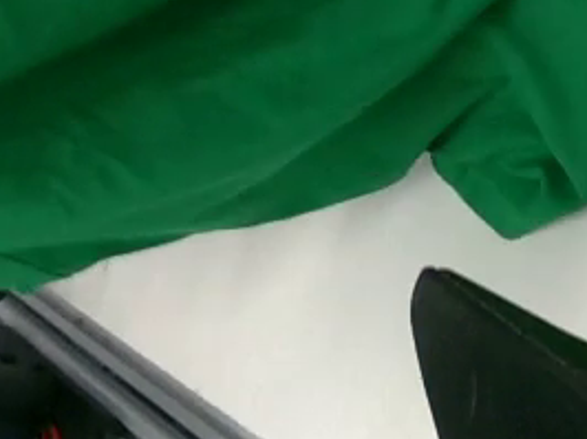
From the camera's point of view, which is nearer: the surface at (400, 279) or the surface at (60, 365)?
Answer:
That would be the surface at (400, 279).
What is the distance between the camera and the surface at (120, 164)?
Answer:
Close to 34.0 cm.
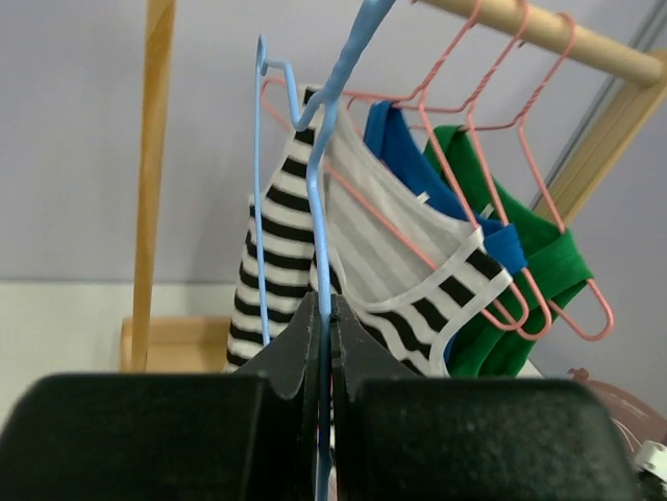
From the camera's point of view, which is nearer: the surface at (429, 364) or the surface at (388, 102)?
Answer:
That would be the surface at (429, 364).
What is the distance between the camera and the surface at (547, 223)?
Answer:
Close to 38.5 cm.
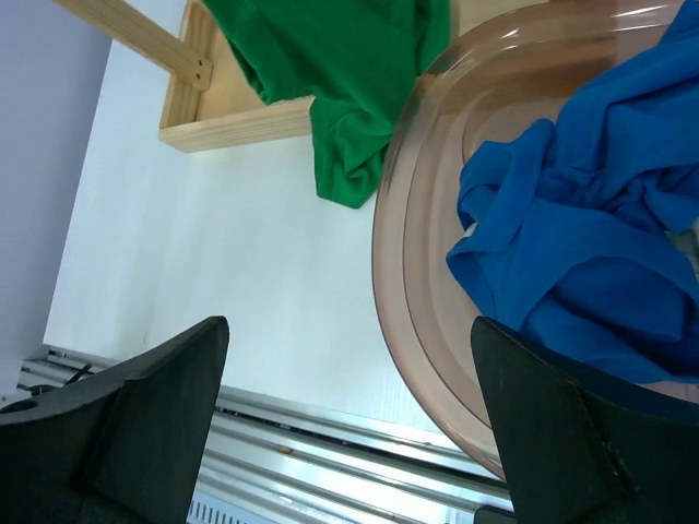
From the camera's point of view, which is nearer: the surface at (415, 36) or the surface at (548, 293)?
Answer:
That would be the surface at (548, 293).
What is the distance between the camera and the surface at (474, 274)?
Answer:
Close to 34.9 cm.
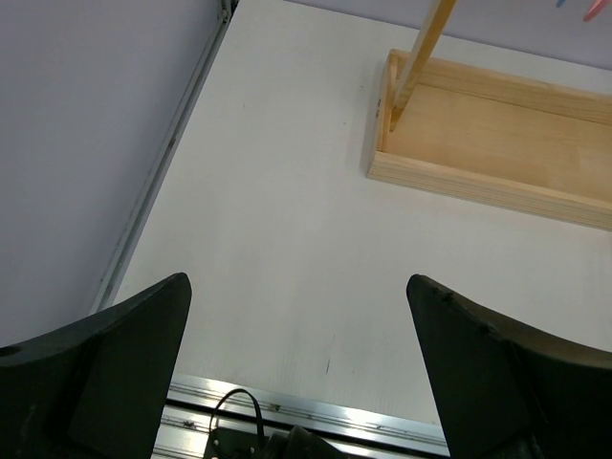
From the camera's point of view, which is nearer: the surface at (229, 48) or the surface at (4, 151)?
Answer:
That would be the surface at (4, 151).
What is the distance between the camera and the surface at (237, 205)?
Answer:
Close to 54.3 cm.
